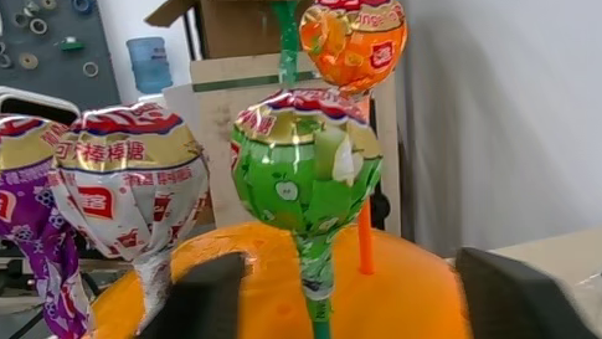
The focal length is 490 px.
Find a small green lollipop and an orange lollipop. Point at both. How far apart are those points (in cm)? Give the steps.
Small green lollipop: at (304, 145), depth ≈ 10.1 cm
Orange lollipop: at (354, 29), depth ≈ 14.6 cm
Difference in the image plane ≈ 4.6 cm
Depth difference = 14.6 - 10.1 = 4.5 cm
Total distance = sqrt(difference in the image plane^2 + depth difference^2) = sqrt(4.6^2 + 4.5^2) = 6.4 cm
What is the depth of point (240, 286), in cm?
9.9
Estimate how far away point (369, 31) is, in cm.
14.7
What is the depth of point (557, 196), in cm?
87.1
